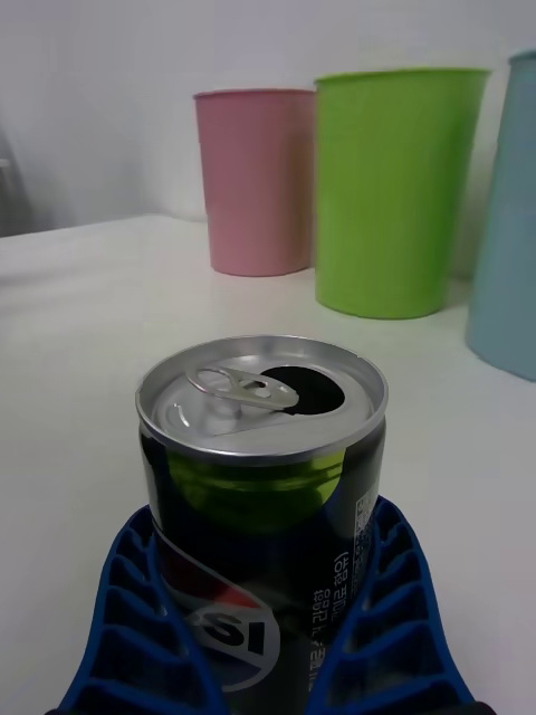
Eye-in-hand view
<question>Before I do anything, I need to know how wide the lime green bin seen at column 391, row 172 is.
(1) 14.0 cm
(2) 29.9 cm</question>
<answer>1</answer>
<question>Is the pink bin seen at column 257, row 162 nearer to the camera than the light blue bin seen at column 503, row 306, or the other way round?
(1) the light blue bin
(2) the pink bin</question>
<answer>1</answer>
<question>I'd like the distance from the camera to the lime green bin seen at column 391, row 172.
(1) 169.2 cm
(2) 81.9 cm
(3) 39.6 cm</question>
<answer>3</answer>
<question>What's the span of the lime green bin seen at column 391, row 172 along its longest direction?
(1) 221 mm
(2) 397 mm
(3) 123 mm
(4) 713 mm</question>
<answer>1</answer>
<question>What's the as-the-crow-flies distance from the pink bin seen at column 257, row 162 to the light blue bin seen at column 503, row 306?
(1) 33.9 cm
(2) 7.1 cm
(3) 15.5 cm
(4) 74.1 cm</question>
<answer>1</answer>
